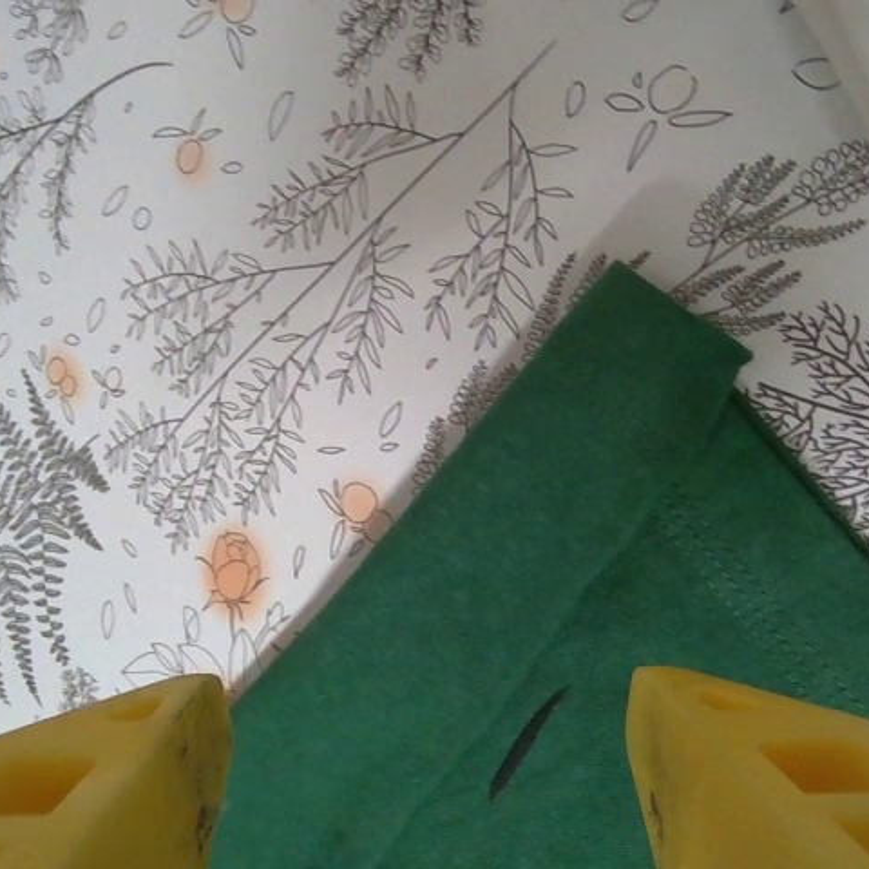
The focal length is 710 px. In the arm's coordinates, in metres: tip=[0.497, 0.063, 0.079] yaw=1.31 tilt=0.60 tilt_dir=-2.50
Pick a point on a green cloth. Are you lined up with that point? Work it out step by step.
Green cloth: at (621, 524)
Where the gripper would land if lowered vertically: (553, 592)
Offset right in the picture ≈ 0.014 m
Offset up in the picture ≈ 0.015 m
Picture right, in the arm's axes = (cos(yaw), sin(yaw)) = (cos(1.31), sin(1.31)) = (0.258, 0.966)
Picture up, in the arm's axes = (-sin(yaw), cos(yaw)) = (-0.966, 0.258)
Move = offset right × picture right + offset up × picture up = 0.014 × (0.258, 0.966) + 0.015 × (-0.966, 0.258) = (-0.011, 0.017) m
New position = tip + move = (0.497, 0.063) + (-0.011, 0.017) = (0.486, 0.080) m
Length of the move = √((-0.011)² + 0.017²) = 0.02025 m
Lined up (within 0.02 m)? 0.02025 ≥ 0.02, so no
